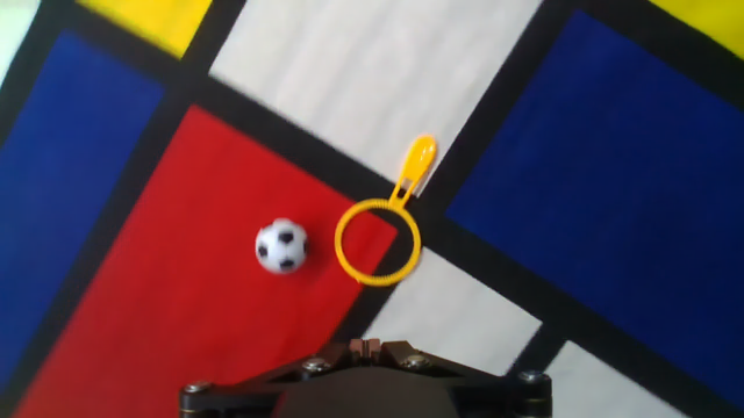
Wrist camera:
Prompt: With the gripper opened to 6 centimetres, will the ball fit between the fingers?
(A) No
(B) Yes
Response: (B) Yes

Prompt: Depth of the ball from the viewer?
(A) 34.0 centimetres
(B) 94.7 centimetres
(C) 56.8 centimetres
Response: (A) 34.0 centimetres

